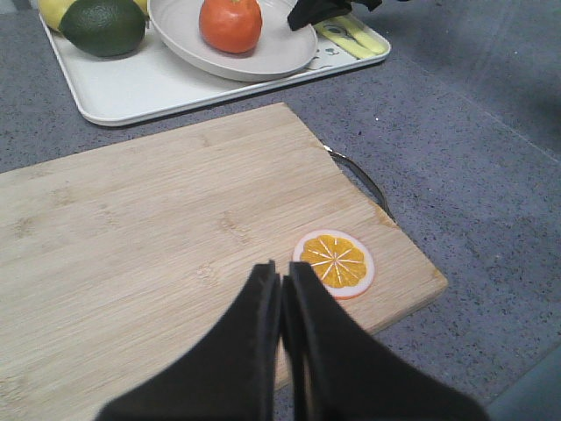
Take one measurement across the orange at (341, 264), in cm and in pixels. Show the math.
Actual size ≈ 5.9 cm
Opposite edges: (308, 233), (367, 288)
Size in pixels = √((367 - 308)² + (288 - 233)²) = 81 px
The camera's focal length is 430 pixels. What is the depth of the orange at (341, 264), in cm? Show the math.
Depth = focal length × actual size / size in pixels = 430 × 5.9 / 81 = 31.3 cm
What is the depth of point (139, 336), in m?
0.262
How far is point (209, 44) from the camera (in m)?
0.499
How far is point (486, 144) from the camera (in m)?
0.446
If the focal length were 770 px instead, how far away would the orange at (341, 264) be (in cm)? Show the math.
Depth = focal length × actual size / size in pixels = 770 × 5.9 / 81 = 56.1 cm
